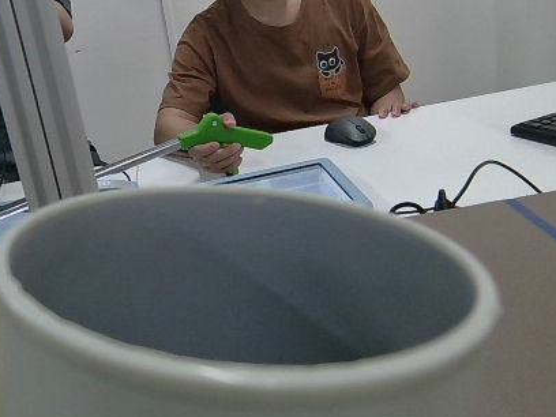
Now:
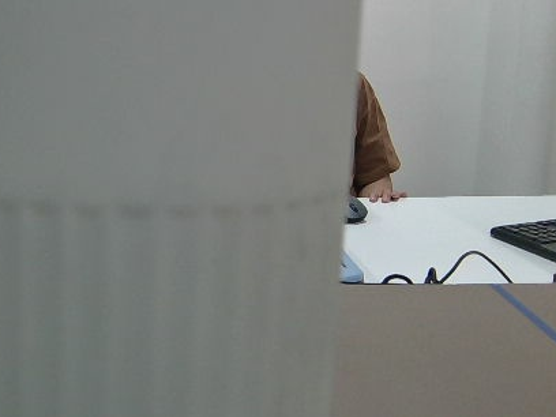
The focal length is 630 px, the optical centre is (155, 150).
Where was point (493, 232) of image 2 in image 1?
[514, 130]
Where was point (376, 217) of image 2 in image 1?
[387, 135]
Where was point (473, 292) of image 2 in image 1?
[487, 212]
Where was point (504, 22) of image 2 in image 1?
out of view
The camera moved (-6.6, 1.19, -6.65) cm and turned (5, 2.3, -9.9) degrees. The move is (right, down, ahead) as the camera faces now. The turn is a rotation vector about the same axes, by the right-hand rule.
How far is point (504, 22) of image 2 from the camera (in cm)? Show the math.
Match in image 1: out of view, so can't triangulate
Estimated depth ≈ 240.8 cm
